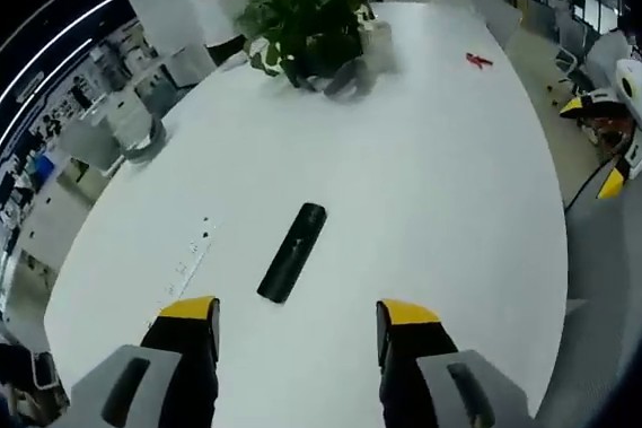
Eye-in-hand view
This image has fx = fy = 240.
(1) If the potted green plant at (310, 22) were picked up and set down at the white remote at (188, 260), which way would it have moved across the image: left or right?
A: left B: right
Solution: A
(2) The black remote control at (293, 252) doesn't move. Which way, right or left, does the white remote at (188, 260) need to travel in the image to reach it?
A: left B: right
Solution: B
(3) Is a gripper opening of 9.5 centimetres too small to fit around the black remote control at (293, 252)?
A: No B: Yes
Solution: A
